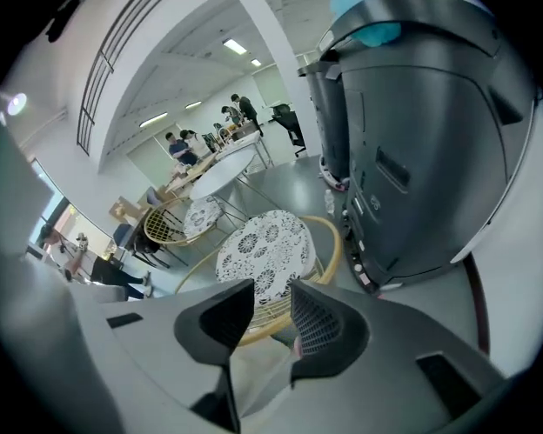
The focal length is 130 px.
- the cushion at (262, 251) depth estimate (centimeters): 53.1
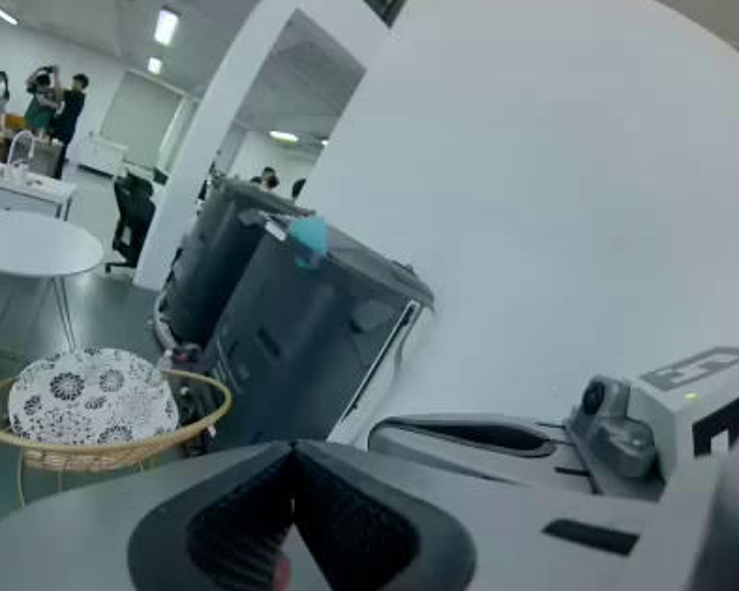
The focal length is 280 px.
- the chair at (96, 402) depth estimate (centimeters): 46.9
